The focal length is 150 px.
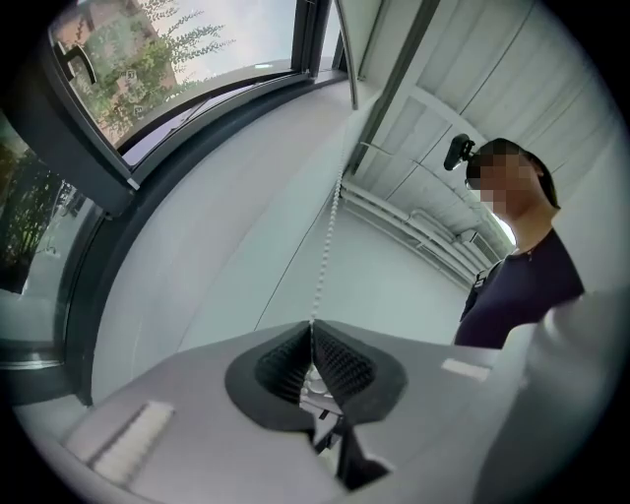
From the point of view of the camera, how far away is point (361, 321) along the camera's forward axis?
1.744 m

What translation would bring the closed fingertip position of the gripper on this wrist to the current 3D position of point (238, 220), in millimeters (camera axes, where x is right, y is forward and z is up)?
(-137, 135, 106)

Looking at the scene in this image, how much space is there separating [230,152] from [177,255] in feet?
0.878

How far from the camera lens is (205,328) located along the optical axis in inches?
9.45

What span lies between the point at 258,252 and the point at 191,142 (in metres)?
0.323

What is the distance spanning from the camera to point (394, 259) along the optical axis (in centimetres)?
205.6

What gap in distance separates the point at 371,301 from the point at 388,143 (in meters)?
1.938

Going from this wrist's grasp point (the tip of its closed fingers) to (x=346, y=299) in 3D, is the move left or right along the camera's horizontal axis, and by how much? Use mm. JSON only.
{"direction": "right", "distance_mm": 421}

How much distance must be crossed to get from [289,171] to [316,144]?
0.418 ft

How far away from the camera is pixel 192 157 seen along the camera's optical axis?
258 mm

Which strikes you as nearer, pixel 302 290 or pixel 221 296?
pixel 221 296

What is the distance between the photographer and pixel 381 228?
2066 mm

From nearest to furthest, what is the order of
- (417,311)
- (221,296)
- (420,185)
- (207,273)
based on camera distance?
1. (207,273)
2. (221,296)
3. (420,185)
4. (417,311)

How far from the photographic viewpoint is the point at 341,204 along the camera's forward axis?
2176 millimetres

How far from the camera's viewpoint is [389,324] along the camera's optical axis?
5.830 feet

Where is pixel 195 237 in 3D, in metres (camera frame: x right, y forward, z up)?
(-0.207, 0.225, 0.021)

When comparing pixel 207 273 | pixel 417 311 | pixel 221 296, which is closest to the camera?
pixel 207 273

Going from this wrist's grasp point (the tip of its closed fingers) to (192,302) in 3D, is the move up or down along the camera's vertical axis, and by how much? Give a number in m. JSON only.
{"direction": "down", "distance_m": 0.032}

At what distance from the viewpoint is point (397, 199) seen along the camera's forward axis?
1.924 metres

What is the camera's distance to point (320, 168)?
0.474 meters

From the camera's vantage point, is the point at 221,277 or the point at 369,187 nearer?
the point at 221,277

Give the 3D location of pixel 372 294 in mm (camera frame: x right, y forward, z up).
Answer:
(810, 1862, -605)

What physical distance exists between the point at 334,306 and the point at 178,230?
5.813 ft

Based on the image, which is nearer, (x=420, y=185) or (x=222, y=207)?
(x=222, y=207)

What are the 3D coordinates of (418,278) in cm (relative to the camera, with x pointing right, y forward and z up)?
(168.9, 203.8, -45.0)

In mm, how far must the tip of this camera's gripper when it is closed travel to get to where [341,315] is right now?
1824

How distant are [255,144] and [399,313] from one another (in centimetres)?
236.5
